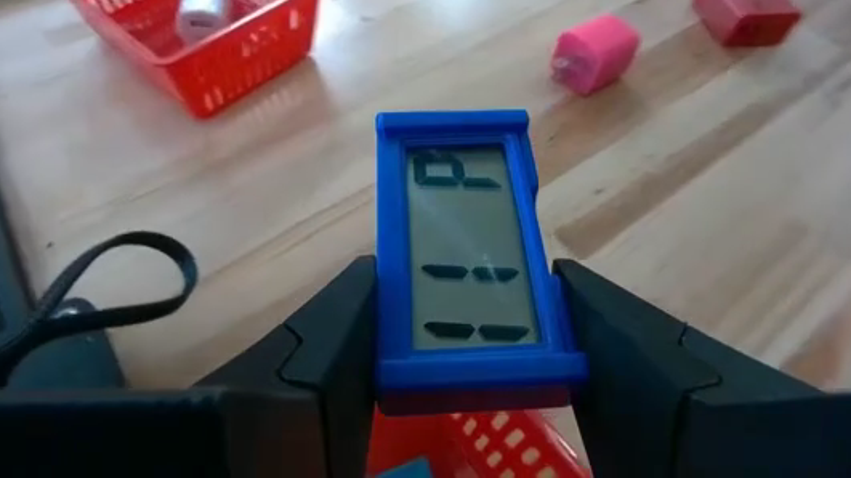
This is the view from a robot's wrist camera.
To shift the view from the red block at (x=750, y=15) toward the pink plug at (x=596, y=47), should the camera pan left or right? Left
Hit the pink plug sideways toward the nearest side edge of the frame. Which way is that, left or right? Right
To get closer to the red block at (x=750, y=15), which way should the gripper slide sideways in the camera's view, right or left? Right
